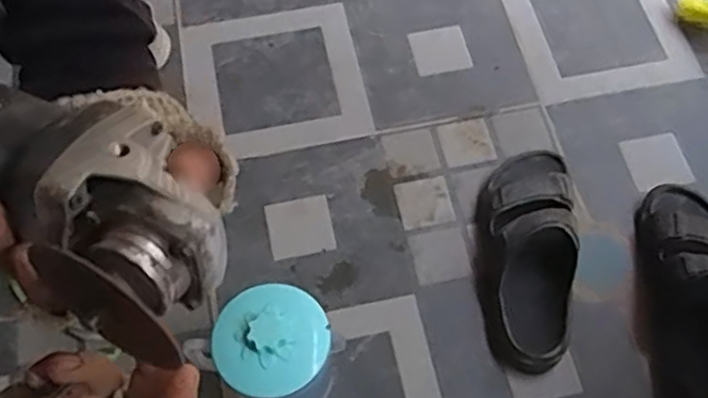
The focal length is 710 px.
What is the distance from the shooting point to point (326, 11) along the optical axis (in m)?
1.161

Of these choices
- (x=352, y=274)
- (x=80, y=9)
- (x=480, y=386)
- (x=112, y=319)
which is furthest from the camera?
(x=352, y=274)

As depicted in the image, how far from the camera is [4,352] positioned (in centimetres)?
89.7

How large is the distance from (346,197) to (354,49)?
266mm

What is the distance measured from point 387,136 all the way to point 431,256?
20.0cm

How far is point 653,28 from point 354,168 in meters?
0.547

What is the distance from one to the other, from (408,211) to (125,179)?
69.6cm

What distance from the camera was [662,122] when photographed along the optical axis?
3.455 ft

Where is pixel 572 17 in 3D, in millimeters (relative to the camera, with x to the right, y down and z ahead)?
(360, -297, 1184)

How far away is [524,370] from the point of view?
2.804 feet

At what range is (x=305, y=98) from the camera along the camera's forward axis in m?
1.091

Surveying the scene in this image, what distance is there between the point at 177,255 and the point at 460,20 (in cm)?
94.9

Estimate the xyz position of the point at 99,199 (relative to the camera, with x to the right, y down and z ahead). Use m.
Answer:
(-0.106, 0.000, 0.304)

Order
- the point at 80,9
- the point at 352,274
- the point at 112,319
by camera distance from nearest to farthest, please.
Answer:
the point at 112,319 < the point at 80,9 < the point at 352,274

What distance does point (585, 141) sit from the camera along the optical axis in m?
1.038

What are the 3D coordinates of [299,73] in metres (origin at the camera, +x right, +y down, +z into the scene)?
(-0.083, -0.192, 1.118)

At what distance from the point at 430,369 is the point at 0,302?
551 mm

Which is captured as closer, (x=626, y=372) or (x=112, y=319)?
(x=112, y=319)

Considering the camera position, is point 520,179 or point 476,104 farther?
point 476,104

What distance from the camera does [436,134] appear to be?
1039 mm

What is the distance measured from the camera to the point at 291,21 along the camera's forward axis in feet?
3.817

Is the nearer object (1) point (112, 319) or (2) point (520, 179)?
(1) point (112, 319)

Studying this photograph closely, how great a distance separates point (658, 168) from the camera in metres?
1.008
